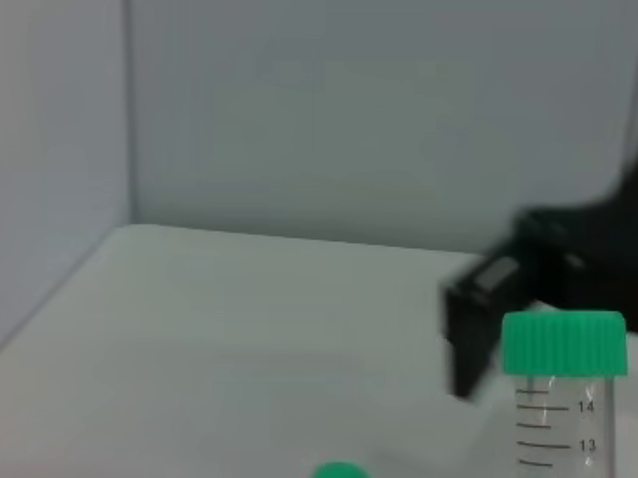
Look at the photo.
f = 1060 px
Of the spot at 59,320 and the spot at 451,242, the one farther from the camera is the spot at 451,242.
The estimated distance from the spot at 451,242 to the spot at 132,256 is 25 cm.
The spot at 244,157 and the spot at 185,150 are 5 cm apart.
